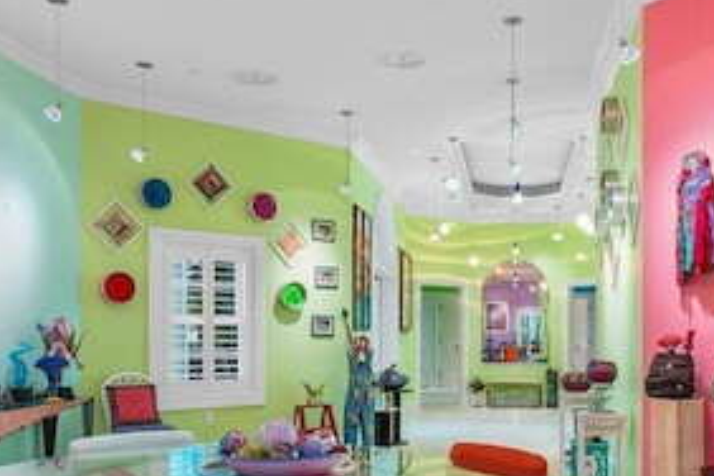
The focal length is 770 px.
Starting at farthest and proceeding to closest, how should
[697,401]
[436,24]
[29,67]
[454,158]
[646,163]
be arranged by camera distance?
1. [454,158]
2. [29,67]
3. [436,24]
4. [646,163]
5. [697,401]

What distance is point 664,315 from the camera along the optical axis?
395cm

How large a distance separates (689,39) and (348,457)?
113 inches

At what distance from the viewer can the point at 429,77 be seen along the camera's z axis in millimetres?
6054

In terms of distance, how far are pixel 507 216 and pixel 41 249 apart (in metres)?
7.85

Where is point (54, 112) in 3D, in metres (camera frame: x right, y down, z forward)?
(-1.71, -0.68, 4.94)

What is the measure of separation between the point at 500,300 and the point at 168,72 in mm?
8932

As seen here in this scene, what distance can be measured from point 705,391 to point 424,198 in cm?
777

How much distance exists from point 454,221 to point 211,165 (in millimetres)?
6445

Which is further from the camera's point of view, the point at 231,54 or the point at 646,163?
the point at 231,54

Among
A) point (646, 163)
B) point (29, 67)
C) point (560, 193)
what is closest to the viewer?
point (646, 163)

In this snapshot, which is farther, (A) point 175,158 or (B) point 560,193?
(B) point 560,193

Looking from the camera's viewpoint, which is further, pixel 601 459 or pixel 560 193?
pixel 560 193

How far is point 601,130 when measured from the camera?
561cm

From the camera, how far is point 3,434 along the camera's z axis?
4.76 m

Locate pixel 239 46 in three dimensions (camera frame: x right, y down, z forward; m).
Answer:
(-0.76, -1.26, 5.70)

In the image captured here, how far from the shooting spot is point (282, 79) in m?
6.32

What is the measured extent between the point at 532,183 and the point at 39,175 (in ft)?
21.4

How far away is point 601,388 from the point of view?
4.92m

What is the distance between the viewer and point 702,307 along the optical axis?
12.2 ft

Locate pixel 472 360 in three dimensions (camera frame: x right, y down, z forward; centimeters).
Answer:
(200, 211, 1284)

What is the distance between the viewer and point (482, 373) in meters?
12.9
